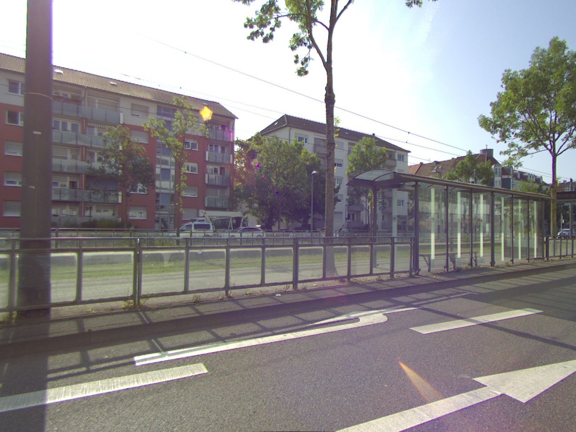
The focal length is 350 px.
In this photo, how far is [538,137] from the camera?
17.8 m

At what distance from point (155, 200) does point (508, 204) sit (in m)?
38.3

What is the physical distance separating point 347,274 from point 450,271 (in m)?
3.43

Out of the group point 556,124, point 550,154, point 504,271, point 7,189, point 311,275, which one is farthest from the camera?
point 7,189

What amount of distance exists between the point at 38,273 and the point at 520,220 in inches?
629

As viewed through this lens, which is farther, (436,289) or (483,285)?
(483,285)

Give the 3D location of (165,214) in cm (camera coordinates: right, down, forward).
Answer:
(-1377, -23, 4018)

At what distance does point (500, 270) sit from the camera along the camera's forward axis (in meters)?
10.1

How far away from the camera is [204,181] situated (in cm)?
4286

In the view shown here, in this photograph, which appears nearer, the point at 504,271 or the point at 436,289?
the point at 436,289

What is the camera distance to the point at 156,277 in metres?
7.30

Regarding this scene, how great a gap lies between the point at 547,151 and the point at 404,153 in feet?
166

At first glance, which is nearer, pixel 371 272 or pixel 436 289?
pixel 436 289

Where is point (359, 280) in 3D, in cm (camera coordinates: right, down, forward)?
(155, 134, 766)

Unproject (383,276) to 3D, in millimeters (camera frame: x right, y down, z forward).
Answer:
(2193, 1333, 8075)

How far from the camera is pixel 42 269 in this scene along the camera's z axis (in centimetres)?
465

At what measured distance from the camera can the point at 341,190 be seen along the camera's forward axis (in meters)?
55.7

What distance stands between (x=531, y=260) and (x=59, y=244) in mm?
14177

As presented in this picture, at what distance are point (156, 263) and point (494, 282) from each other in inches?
410

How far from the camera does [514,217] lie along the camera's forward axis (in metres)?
14.4

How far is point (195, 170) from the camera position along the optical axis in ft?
139

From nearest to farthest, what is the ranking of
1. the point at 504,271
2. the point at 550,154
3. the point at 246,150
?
the point at 504,271 < the point at 550,154 < the point at 246,150

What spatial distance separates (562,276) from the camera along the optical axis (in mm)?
9604
